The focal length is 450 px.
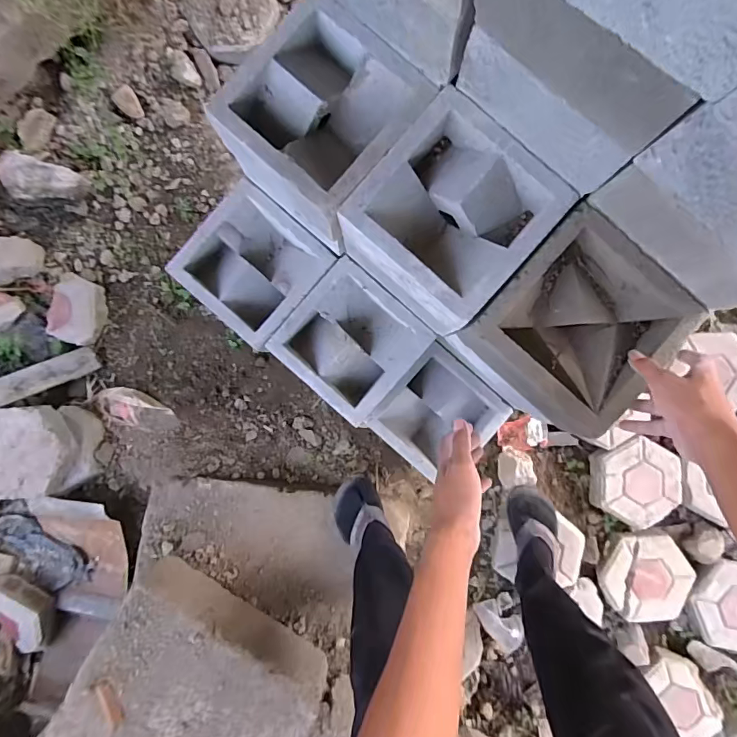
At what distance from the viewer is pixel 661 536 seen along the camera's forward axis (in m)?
1.087

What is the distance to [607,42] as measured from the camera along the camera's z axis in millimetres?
335

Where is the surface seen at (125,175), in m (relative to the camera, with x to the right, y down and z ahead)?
(-0.599, -0.476, 1.117)

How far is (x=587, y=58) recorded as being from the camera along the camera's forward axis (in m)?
0.363

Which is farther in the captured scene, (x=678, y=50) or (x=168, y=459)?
(x=168, y=459)

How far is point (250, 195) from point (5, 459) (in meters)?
0.829

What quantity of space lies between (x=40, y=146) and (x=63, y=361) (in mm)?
521

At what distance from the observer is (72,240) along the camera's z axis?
112.5cm

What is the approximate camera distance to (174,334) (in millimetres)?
1127

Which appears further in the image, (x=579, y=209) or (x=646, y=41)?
(x=579, y=209)

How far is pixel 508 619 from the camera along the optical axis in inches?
42.96

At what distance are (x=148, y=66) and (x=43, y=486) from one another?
3.324 feet

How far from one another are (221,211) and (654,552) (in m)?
1.211

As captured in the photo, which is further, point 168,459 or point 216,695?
point 168,459

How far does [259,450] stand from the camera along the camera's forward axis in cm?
110.5

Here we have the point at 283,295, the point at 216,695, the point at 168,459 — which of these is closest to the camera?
the point at 283,295

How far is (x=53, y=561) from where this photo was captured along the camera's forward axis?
110.5 centimetres

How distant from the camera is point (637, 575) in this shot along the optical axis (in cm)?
109.7

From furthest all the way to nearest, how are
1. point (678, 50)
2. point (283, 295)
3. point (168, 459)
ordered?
point (168, 459)
point (283, 295)
point (678, 50)

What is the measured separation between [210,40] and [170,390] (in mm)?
837

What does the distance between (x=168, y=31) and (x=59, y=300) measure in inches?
27.21

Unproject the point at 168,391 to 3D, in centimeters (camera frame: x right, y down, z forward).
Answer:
(-48.1, 5.6, 109.2)

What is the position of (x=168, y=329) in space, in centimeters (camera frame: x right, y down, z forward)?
(-49.6, -9.8, 112.7)
